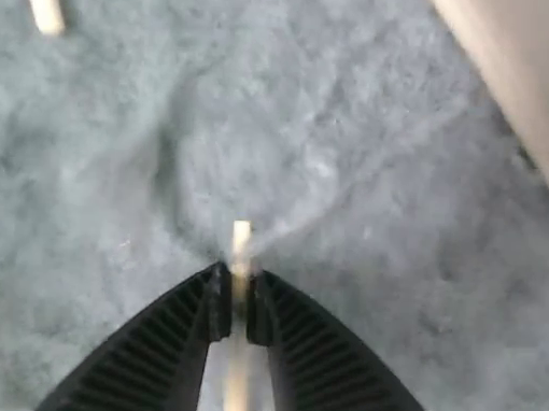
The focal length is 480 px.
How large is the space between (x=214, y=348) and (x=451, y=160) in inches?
3.08

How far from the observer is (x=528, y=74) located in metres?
0.113

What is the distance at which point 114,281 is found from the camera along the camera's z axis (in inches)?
4.93

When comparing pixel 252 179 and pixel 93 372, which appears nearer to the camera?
pixel 93 372

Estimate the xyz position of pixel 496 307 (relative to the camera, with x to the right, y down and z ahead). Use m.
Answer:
(0.062, 0.028, 0.136)

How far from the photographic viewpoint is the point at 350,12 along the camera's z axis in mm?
115

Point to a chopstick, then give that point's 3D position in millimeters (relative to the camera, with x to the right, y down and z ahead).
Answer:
(240, 236), at (-9, 8, 125)

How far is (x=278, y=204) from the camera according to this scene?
0.406ft

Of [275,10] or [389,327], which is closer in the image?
[275,10]

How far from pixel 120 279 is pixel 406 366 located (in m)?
0.082

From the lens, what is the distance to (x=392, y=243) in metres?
0.129

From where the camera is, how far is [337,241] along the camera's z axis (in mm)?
128

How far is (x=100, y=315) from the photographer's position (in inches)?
5.00

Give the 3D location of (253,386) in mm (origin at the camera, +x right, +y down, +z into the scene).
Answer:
(-6, 50, 133)

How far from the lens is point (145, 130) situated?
117 millimetres

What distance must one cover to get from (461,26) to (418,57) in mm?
11

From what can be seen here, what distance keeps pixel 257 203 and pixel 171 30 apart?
4.6 centimetres
